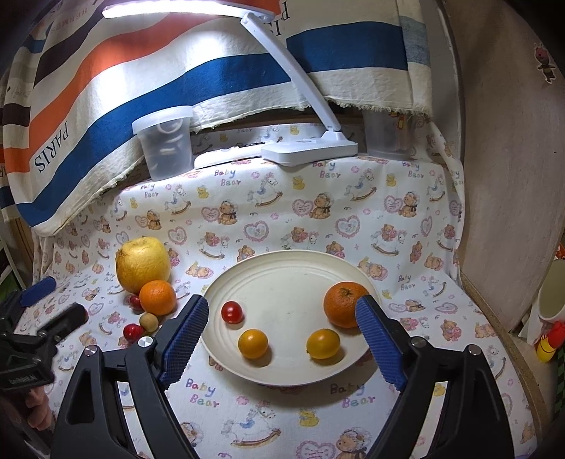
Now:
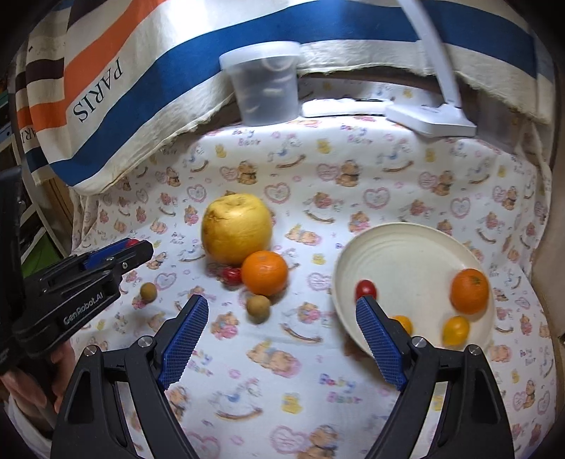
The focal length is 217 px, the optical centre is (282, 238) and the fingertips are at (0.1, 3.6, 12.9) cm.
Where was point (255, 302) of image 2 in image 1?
[145, 317]
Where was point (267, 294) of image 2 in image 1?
[157, 314]
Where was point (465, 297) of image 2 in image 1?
[335, 309]
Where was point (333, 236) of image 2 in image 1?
[223, 270]
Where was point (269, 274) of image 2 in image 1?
[157, 296]
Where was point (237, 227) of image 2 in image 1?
[136, 261]
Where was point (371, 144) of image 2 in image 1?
[240, 184]
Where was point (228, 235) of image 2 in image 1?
[130, 267]
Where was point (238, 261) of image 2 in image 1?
[139, 289]
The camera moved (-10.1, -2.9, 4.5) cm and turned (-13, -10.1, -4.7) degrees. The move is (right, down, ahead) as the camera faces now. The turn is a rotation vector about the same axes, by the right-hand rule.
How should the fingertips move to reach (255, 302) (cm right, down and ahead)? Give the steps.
Same point in image 1: (145, 317)
Lens distortion: too large to triangulate
Depth ~ 20.1 cm
Right of the camera ~ -2.6 cm
Down from the camera ~ 6.1 cm
Offset = (right, down, depth) - fingertips = (-2.6, 6.1, 20.1) - (0.1, 3.6, 12.9) = (-2.7, 2.5, 7.2) cm
If I closed now, would that point be between the fingertips? no
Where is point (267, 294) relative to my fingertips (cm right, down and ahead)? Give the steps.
Same point in image 1: (157, 314)
Lens distortion: too large to triangulate
Depth ~ 21.4 cm
Right of the camera ~ -1.5 cm
Down from the camera ~ 5.7 cm
Offset = (right, down, depth) - fingertips = (-1.5, 5.7, 21.4) - (0.1, 3.6, 12.9) = (-1.6, 2.1, 8.5) cm
If I closed now, would that point be between the fingertips? no
